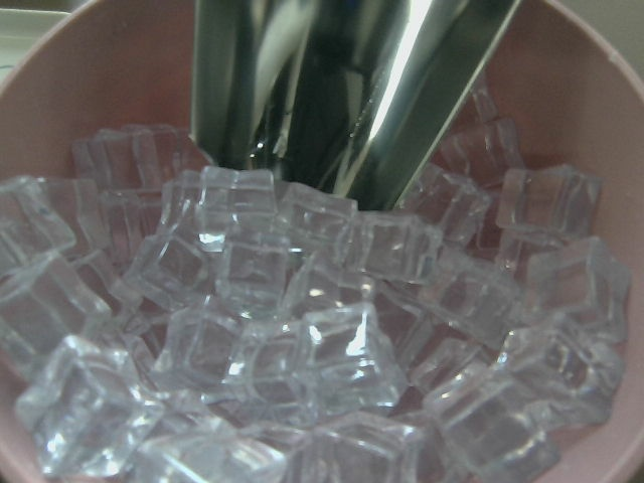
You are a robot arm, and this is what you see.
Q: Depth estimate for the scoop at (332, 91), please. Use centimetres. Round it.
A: approx. 15 cm
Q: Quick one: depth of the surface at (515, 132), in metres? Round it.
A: approx. 0.19 m
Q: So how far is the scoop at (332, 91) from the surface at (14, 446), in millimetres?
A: approx. 129 mm
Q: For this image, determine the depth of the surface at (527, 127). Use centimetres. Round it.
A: approx. 18 cm
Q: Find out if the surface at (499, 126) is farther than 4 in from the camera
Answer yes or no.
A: yes
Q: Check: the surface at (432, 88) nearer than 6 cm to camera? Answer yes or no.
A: no
